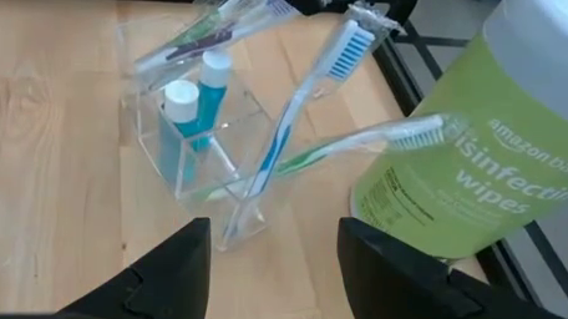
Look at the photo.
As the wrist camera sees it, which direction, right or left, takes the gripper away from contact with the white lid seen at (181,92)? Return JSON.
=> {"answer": "right"}
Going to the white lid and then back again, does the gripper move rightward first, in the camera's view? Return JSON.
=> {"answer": "no"}
